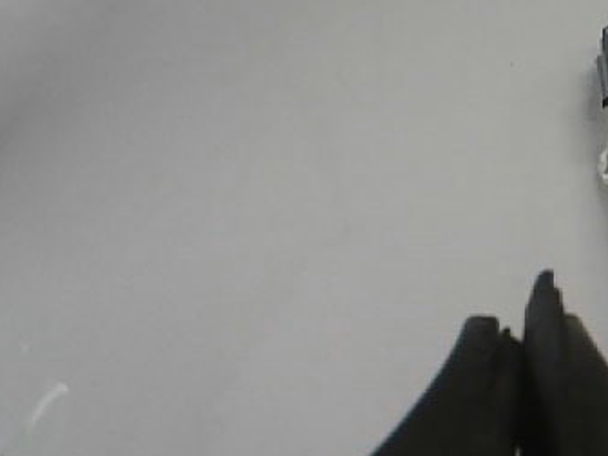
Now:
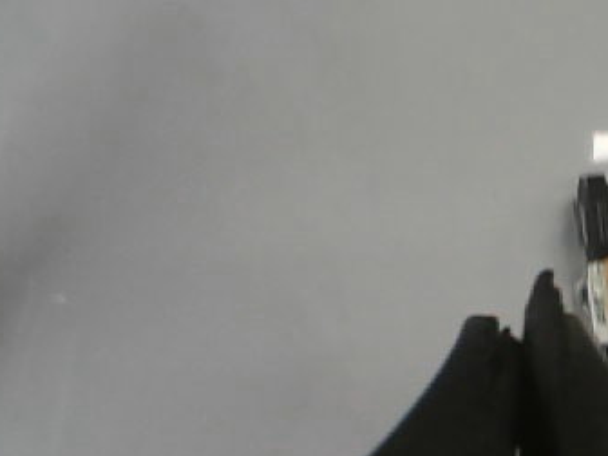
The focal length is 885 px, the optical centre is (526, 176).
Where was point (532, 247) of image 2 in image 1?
[551, 119]
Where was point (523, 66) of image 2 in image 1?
out of view
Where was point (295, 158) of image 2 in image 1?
[297, 27]
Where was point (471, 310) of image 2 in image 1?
[480, 188]
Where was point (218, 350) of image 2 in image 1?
[193, 227]
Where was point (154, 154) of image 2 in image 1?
[147, 22]
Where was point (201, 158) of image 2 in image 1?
[197, 26]
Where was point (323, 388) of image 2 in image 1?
[308, 271]
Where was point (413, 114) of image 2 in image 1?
out of view
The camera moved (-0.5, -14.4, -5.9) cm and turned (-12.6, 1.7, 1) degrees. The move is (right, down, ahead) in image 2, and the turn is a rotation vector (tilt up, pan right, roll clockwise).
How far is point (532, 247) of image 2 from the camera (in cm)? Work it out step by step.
Same point in image 1: (551, 119)
Lens distortion: small
With the camera's turn undone = (551, 119) rotated by (12.6, -1.7, -1) degrees = (522, -83)
Disparity in y = -83 − 247 = -330 px
Pixels from centre = -83 − 176 = -259 px
Depth = (focal length × move down − pixels from centre × move ahead) / disparity = (885 × (-14.4) − (-259) × (-5.9)) / (-330) = (-12744 − 1528.1) / (-330) = -14272.1 / (-330) = 43.2 cm
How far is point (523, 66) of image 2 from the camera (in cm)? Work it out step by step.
Same point in image 1: out of view, so can't triangulate
Depth ≈ 43.7 cm
